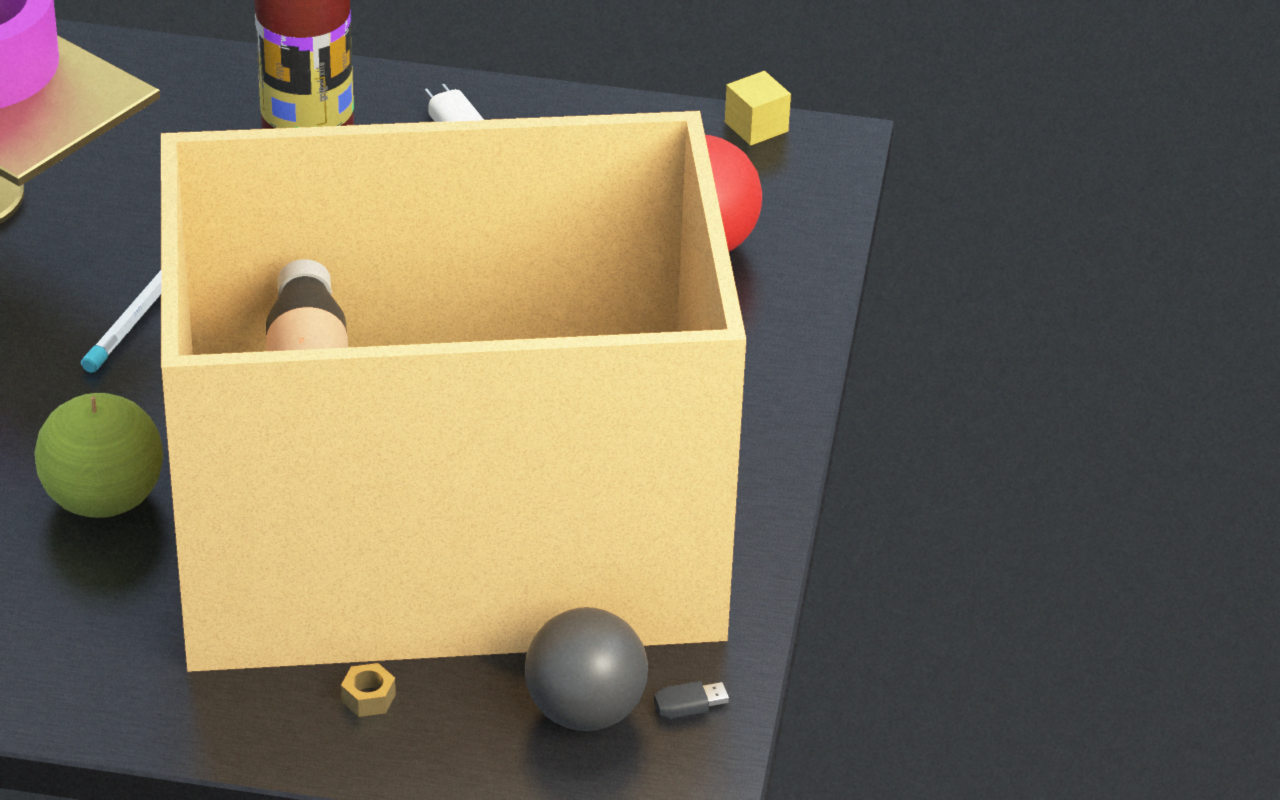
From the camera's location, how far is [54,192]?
2.20 m

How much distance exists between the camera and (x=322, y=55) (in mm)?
2150

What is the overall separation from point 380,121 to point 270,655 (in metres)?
0.51

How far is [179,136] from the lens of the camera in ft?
6.17

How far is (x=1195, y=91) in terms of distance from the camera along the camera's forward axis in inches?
146.39

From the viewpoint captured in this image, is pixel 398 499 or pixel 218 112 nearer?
pixel 398 499

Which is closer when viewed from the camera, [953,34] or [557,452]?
[557,452]

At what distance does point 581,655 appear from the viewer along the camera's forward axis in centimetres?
180.9

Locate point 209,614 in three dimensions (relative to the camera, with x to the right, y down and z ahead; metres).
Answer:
(-0.234, 0.116, 1.851)

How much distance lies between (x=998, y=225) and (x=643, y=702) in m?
1.74

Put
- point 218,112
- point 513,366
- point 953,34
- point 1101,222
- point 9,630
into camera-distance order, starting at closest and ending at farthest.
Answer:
point 513,366
point 9,630
point 218,112
point 1101,222
point 953,34

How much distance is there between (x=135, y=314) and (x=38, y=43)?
0.17m

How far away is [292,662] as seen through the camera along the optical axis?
188.1 cm

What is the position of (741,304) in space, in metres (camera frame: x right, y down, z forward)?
(0.064, -0.060, 2.132)

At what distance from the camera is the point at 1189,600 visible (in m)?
3.11

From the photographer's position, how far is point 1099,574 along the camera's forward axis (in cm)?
313.7

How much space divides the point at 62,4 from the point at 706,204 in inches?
81.85
